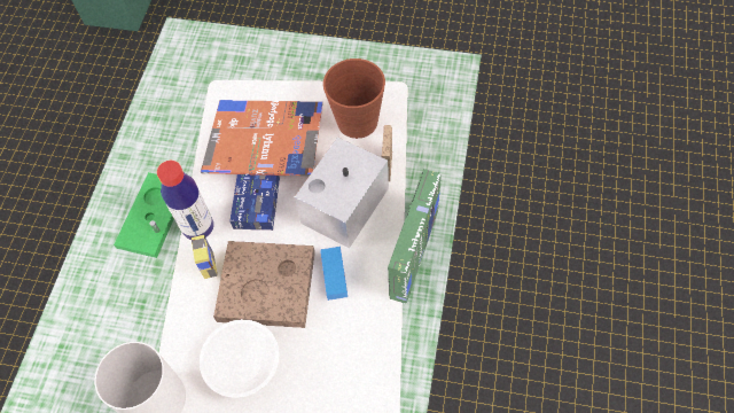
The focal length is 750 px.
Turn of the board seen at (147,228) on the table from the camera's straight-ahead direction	20°
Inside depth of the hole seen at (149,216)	6 mm
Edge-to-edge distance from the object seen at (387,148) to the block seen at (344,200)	6 mm
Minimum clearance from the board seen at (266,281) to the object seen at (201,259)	10 mm
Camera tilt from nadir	29°
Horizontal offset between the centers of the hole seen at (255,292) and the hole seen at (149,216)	199 mm
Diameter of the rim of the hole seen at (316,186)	22 mm
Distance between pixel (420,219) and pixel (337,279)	142 mm
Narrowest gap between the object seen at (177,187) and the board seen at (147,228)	14 mm
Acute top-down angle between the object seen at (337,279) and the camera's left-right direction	81°
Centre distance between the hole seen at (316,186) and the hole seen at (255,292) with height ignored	150 mm
